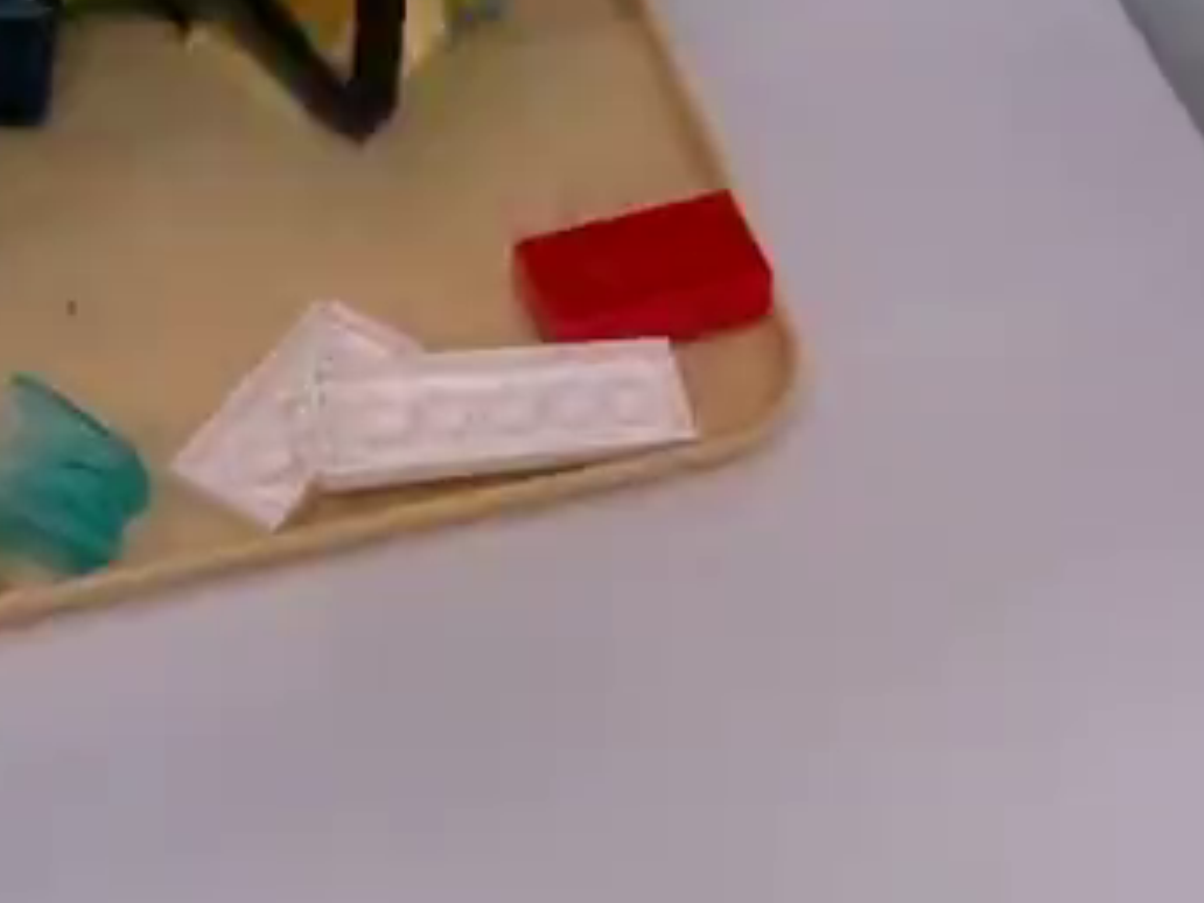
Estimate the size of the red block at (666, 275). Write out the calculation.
Physical size ≈ 6.5 cm
Opposite edges: (528, 310), (759, 252)
Apparent size = sqrt((759 - 528)^2 + (310 - 252)^2) = 238 px
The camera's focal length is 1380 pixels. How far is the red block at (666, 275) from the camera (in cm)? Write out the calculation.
Distance = focal length * physical size / apparent size = 1380 * 6.5 / 238 = 37.7 cm
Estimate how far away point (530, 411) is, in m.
0.353
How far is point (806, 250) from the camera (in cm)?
41.2
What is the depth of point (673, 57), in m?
0.423
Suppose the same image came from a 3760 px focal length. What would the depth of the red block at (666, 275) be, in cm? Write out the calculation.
Distance = focal length * physical size / apparent size = 3760 * 6.5 / 238 = 102.7 cm
